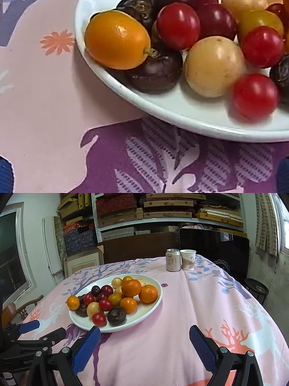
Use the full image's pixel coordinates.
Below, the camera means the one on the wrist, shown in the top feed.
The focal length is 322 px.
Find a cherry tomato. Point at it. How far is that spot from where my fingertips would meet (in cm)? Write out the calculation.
Where the fingertips would meet: at (142, 153), depth ≈ 13.1 cm
Cherry tomato: at (254, 96), depth ≈ 18.4 cm
Ahead = object depth - fingertip depth = 18.4 - 13.1 = 5.3 cm
Right of the fingertips ≈ 6.7 cm
Down from the fingertips ≈ -1.9 cm
Distance = √(ahead² + right² + down²) = √(5.3² + 6.7² + (-1.9)²) = 8.8 cm
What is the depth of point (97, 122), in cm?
21.1
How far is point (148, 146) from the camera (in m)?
0.199
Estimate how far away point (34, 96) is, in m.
0.229
